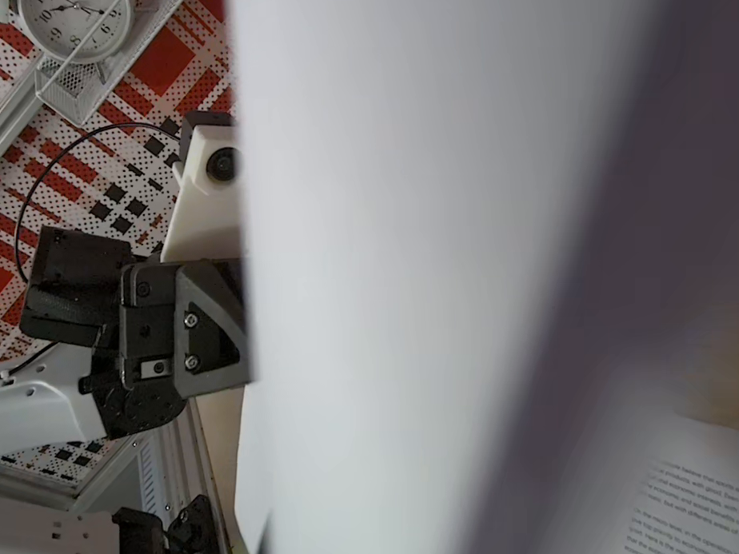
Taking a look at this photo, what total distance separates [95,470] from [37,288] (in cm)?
68.9

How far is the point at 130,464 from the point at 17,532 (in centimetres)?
38.2

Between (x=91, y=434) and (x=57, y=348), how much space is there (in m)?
0.065

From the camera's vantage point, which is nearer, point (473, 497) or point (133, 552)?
point (473, 497)

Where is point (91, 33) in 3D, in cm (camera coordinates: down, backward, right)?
(-22.0, -47.1, -27.0)

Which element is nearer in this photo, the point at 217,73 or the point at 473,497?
the point at 473,497

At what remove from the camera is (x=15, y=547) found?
1.514ft

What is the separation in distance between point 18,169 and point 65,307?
38.3 centimetres

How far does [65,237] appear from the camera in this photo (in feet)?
1.094

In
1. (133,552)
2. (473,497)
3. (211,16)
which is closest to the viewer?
(473,497)

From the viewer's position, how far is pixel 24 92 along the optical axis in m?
0.543

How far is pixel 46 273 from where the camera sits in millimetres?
320

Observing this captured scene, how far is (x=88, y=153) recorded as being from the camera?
2.078ft

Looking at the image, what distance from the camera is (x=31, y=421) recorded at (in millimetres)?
379

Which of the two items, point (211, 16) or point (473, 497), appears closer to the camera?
point (473, 497)

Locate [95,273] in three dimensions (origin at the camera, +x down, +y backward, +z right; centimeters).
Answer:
(-0.3, -34.0, -18.3)

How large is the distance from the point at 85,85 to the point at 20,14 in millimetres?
83

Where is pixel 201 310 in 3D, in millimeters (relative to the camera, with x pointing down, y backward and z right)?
(16, -284, -91)

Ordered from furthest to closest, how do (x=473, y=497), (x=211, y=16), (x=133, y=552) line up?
(x=211, y=16) > (x=133, y=552) > (x=473, y=497)

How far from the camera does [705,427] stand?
1.465ft

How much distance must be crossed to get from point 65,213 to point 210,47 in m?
0.279

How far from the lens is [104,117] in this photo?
0.620m

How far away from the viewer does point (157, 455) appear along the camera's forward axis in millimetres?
803
